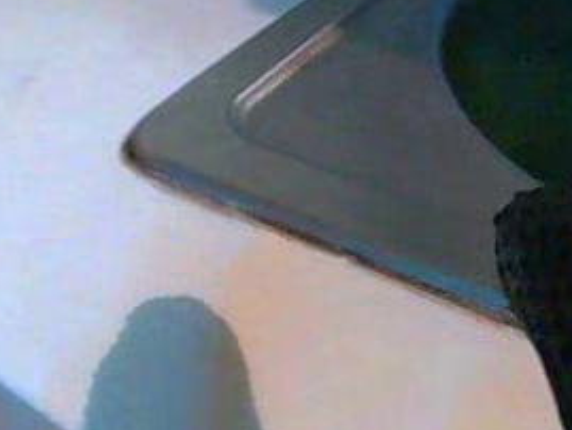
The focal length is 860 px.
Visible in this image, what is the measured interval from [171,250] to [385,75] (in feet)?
0.278

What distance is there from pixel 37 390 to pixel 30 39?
154 mm

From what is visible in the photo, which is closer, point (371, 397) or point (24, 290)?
point (371, 397)

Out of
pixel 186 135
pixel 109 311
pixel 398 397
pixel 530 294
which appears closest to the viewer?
pixel 530 294

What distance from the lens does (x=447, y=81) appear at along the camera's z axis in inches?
9.66

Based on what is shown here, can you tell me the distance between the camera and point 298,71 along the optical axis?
247 millimetres

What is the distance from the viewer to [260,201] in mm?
205

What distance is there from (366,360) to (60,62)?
6.08 inches

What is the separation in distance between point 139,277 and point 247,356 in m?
0.035

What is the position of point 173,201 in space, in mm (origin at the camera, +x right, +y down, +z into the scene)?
(-28, -4, 213)

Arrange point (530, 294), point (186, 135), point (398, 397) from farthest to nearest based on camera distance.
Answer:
1. point (186, 135)
2. point (398, 397)
3. point (530, 294)

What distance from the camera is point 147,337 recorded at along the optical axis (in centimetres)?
18.3

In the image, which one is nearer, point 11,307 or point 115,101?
point 11,307

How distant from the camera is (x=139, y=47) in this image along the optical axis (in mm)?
273

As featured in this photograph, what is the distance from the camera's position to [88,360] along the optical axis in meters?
0.180

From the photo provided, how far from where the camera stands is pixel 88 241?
206 millimetres

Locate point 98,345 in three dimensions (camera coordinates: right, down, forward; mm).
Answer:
(-40, 28, 182)

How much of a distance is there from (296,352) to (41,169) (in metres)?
0.096

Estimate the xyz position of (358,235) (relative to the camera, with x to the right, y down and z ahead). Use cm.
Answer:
(1.5, 0.4, 19.5)

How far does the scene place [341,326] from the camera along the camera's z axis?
0.179 metres

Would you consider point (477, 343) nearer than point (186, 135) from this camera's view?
Yes

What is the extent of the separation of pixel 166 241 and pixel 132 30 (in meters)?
0.107

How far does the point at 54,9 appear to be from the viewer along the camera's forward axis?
0.303 meters
